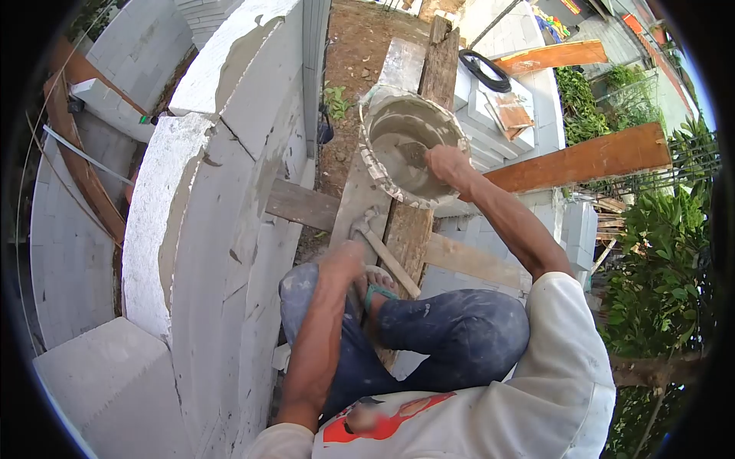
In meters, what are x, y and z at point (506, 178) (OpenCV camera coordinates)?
(1.104, -0.401, 1.629)

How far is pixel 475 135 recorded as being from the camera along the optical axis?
5.008 ft

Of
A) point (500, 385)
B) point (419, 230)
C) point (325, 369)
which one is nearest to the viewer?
point (500, 385)

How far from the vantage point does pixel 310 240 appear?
2.305 meters

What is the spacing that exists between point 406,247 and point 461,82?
4.724ft

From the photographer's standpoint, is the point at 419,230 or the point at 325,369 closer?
the point at 325,369

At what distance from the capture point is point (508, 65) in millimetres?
1541

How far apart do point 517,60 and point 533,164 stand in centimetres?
114.6

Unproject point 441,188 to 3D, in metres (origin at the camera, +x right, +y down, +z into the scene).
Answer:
(0.191, -0.104, 0.594)

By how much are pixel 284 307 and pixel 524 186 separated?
5.400 feet

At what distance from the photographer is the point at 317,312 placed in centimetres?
36.7

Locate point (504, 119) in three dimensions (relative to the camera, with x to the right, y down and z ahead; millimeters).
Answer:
(902, -725, 1256)

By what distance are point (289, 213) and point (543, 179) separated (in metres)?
1.529

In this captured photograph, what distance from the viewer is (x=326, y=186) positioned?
7.814 feet

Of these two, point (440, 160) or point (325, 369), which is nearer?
point (325, 369)

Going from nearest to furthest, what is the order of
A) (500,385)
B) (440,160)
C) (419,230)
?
1. (500,385)
2. (440,160)
3. (419,230)

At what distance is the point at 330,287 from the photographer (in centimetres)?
38.7

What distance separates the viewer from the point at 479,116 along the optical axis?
126.4 centimetres

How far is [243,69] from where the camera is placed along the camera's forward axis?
7.95 inches

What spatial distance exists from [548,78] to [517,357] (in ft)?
7.031

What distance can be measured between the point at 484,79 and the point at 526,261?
149.9 centimetres

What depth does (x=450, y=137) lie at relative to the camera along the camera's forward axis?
0.577m
